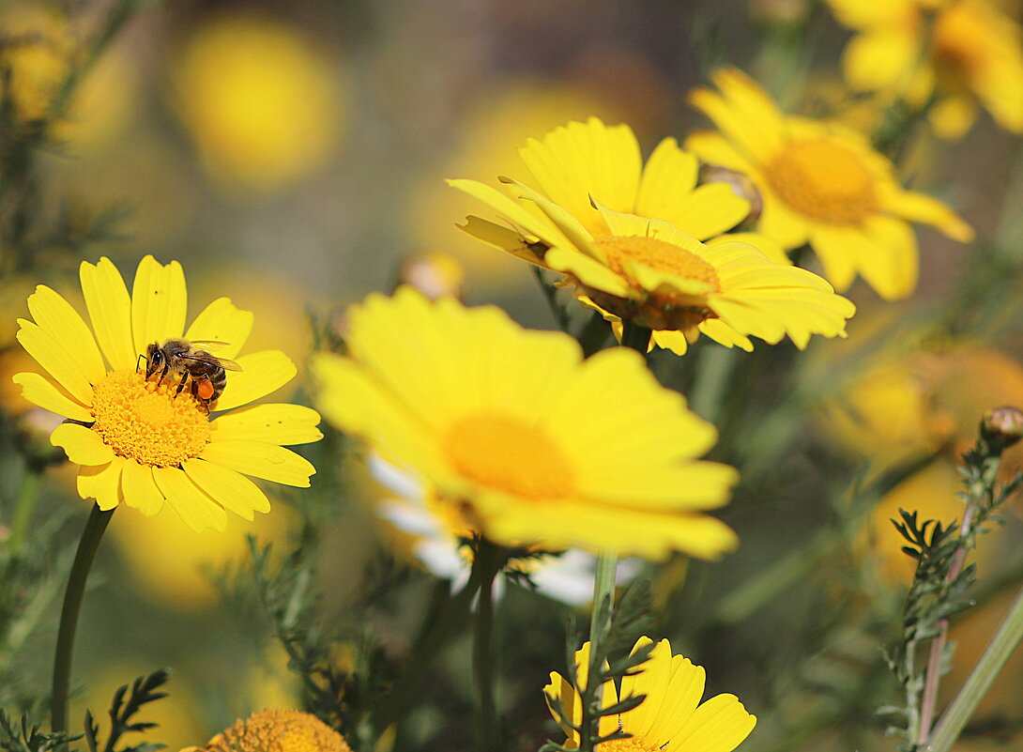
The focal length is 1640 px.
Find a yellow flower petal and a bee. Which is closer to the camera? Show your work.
Yellow flower petal: pixel (512, 212), depth ≈ 20.6 cm
Bee: pixel (190, 367), depth ≈ 24.0 cm
Compare the depths: 20.6 < 24.0
Answer: yellow flower petal
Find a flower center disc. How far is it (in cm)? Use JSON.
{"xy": [509, 456], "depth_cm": 18.8}
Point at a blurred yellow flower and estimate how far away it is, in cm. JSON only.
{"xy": [526, 429], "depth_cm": 19.4}
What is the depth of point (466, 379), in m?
0.20
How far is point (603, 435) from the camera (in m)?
0.19
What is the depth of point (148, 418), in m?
0.22
